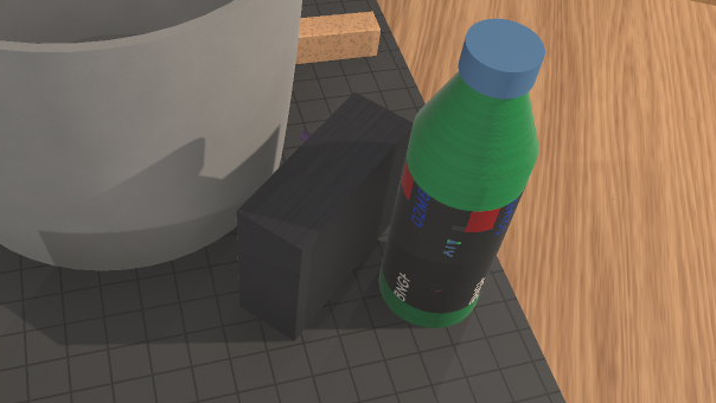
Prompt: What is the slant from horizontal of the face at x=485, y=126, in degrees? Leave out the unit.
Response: 67

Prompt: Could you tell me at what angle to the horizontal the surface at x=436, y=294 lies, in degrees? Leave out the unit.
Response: 90

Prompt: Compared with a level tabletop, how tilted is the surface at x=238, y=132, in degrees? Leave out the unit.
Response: 87

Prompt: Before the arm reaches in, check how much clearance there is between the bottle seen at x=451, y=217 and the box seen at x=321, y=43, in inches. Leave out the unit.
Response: 6

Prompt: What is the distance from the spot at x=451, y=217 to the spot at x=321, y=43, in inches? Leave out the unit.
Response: 8

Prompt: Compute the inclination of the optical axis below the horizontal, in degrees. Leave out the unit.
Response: 51

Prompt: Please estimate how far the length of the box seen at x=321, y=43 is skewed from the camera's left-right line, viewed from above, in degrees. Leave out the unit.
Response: 16

